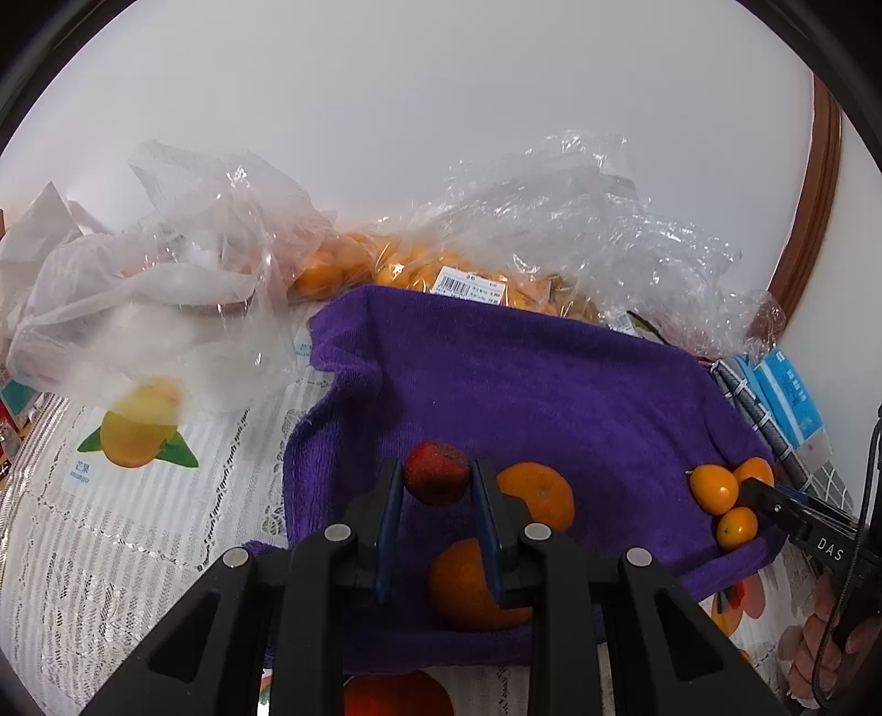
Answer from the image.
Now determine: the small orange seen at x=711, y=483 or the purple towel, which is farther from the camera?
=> The purple towel
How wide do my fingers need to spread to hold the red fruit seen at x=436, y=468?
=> Roughly 22 mm
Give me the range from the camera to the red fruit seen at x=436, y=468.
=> Roughly 110 mm
